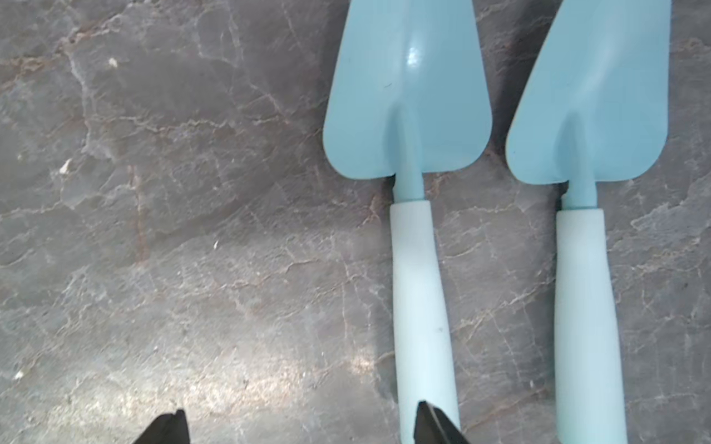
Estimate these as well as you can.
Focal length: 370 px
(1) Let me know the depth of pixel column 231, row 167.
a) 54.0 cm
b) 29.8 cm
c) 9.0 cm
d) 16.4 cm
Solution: d
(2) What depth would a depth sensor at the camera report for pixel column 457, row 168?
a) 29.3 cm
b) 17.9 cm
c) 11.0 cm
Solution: b
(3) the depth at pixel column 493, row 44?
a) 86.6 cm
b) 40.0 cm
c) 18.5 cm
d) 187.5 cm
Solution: c
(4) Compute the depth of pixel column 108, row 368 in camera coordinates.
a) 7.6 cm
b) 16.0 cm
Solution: b
